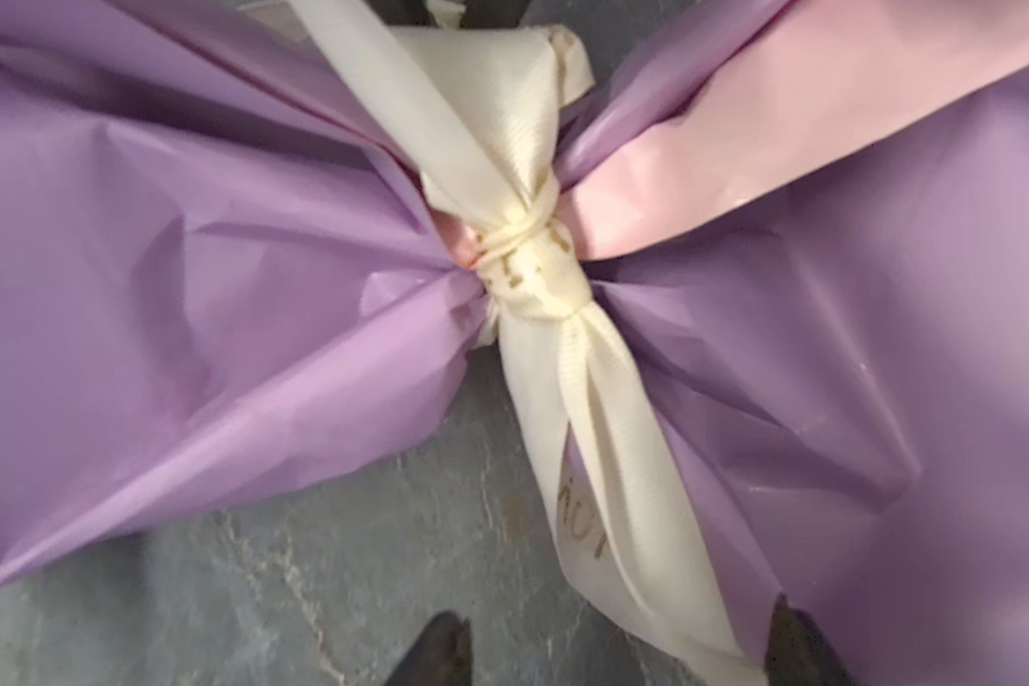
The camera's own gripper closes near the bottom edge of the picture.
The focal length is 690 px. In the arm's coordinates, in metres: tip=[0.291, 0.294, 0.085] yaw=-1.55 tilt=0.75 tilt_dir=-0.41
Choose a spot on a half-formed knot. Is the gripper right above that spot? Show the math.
Half-formed knot: pixel (528, 264)
Going straight down, the gripper lands at: (497, 553)
Offset right in the picture ≈ -0.011 m (as if seen from straight overhead; perspective puts the point's pixel right of the landing spot)
Offset up in the picture ≈ 0.051 m
Picture right, in the arm's axes = (cos(yaw), sin(yaw)) = (cos(-1.55), sin(-1.55)) = (0.021, -1.000)
Picture up, in the arm's axes = (-sin(yaw), cos(yaw)) = (1.000, 0.021)
Move = offset right × picture right + offset up × picture up = -0.011 × (0.021, -1.000) + 0.051 × (1.000, 0.021) = (0.051, 0.012) m
New position = tip + move = (0.291, 0.294) + (0.051, 0.012) = (0.342, 0.306) m
Length of the move = √(0.051² + 0.012²) = 0.052 m
Lined up (within 0.02 m)? 0.052 ≥ 0.02, so no
